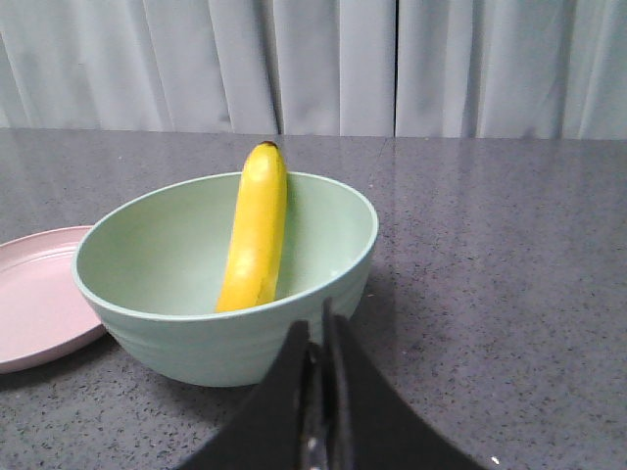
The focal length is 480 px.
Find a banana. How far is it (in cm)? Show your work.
Pixel: (251, 274)
Opposite edges: (233, 224), (283, 234)
Apparent size = sqrt((283 - 233)**2 + (234 - 224)**2) = 51 px
Physical size ~ 3.9 cm
Depth = focal length * physical size / apparent size = 480 * 3.9 / 51 = 36.7 cm
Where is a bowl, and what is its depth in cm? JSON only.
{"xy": [149, 264], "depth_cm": 38.1}
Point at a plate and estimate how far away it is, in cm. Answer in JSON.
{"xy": [49, 320], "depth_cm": 40.4}
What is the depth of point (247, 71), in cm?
79.4
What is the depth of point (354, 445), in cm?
6.6
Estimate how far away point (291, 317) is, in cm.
25.6
